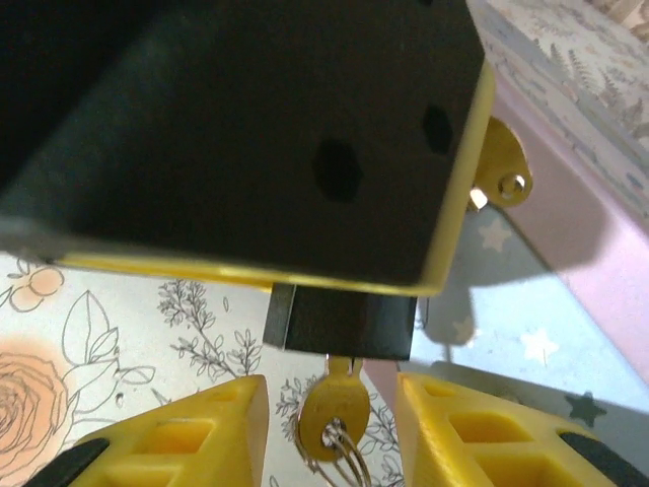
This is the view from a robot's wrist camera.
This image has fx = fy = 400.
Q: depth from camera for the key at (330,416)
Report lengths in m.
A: 0.075 m
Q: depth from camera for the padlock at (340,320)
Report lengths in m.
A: 0.067 m
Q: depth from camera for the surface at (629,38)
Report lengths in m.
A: 0.410 m
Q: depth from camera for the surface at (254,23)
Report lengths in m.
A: 0.031 m
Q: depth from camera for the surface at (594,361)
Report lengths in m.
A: 0.073 m
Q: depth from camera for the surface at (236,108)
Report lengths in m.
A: 0.029 m
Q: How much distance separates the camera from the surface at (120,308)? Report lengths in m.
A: 0.140 m
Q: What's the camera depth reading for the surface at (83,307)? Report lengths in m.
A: 0.137 m
